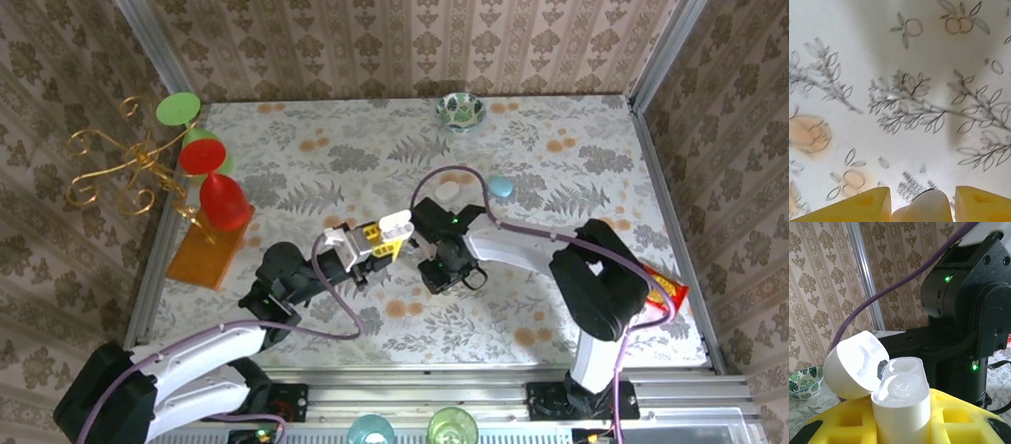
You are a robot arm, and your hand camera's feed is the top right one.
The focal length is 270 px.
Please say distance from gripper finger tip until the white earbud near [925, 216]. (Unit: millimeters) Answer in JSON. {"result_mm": 6}
